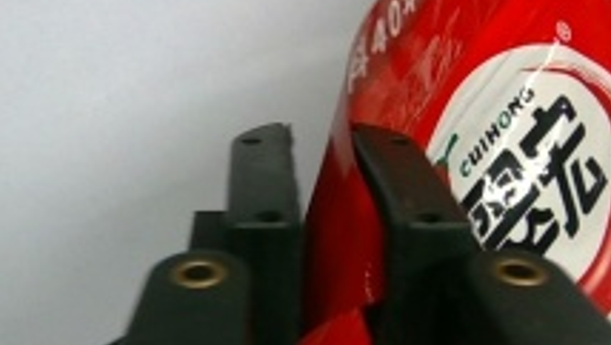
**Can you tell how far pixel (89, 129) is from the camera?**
0.143 m

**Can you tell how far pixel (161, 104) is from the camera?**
0.150 m

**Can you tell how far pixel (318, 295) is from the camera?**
0.095 m

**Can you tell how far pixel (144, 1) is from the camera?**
0.166 m

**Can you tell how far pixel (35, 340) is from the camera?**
0.116 m

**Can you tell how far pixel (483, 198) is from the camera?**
0.139 m

